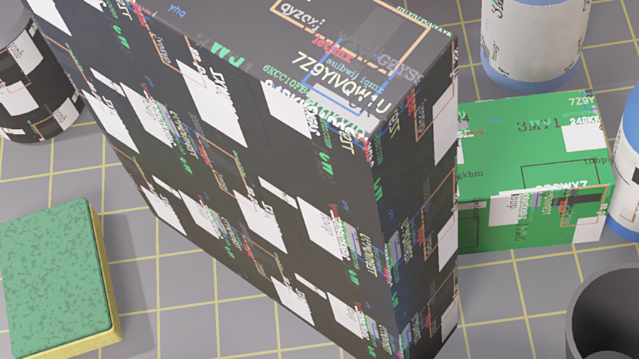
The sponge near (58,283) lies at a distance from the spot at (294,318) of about 5.9 in.
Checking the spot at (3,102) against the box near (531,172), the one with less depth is the box near (531,172).
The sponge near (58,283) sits 23.6 in from the camera.
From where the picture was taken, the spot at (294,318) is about 23.5 in away.
